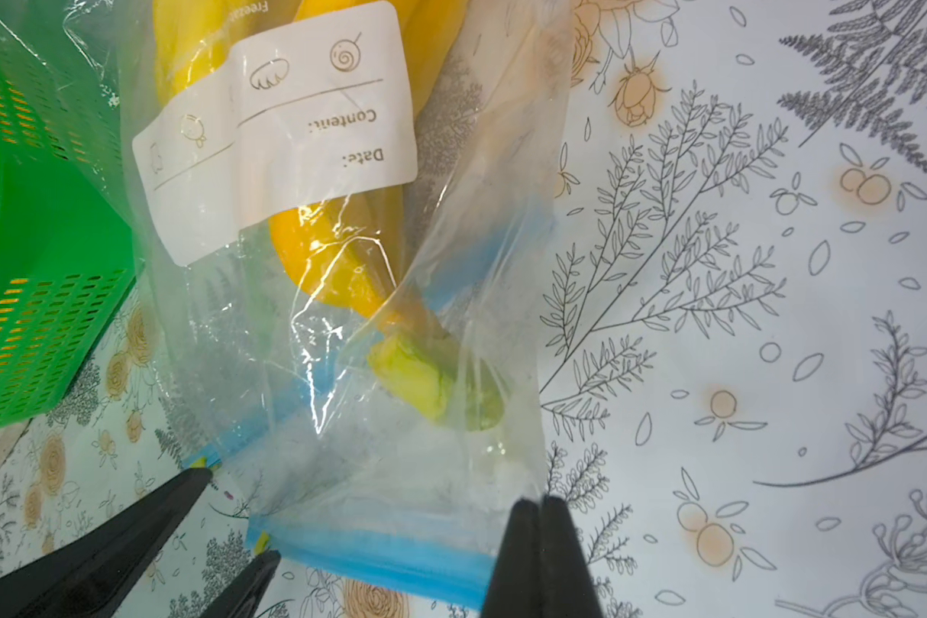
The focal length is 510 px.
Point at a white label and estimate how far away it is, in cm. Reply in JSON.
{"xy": [292, 130], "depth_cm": 16.2}
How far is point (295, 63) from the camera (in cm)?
16.0
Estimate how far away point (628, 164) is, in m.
0.194
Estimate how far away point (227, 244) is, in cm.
17.3
